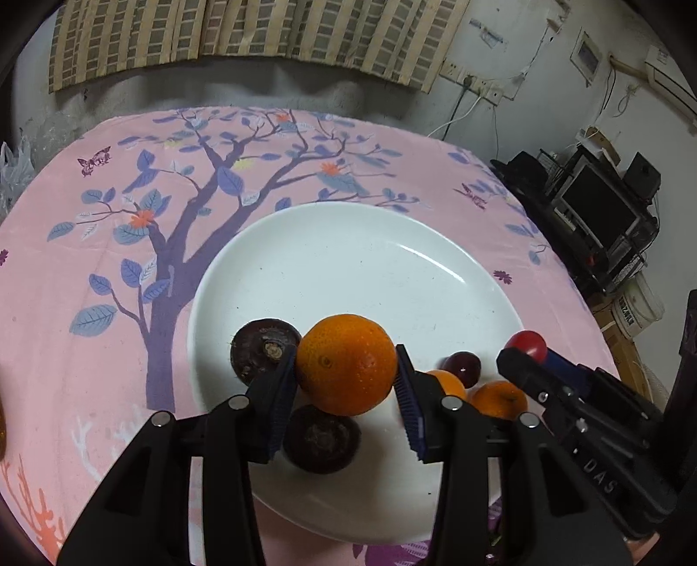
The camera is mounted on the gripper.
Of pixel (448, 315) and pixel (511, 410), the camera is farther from pixel (448, 315).
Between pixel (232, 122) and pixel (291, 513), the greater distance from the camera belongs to pixel (232, 122).
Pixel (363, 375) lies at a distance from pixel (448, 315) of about 14.9 centimeters.
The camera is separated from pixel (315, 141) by 36.9 centimeters.
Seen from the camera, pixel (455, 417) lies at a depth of 6.9 centimeters.
